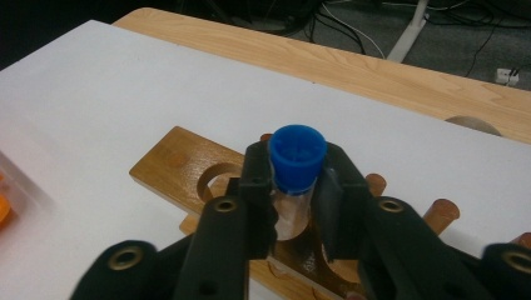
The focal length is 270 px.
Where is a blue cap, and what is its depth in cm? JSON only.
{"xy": [297, 143], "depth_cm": 8.3}
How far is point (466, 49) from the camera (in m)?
1.280
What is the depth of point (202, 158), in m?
0.131
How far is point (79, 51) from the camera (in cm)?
38.3
